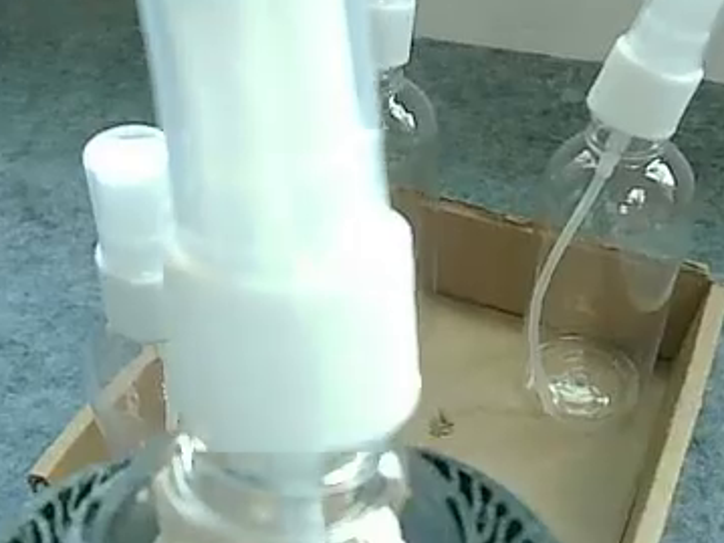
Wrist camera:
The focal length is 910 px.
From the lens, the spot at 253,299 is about 8.3 centimetres away.
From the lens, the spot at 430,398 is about 30.3 centimetres away.
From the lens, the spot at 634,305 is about 26.2 centimetres away.
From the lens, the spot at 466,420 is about 29.5 centimetres away.
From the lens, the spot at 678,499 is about 27.5 centimetres away.
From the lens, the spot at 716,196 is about 37.5 centimetres away.
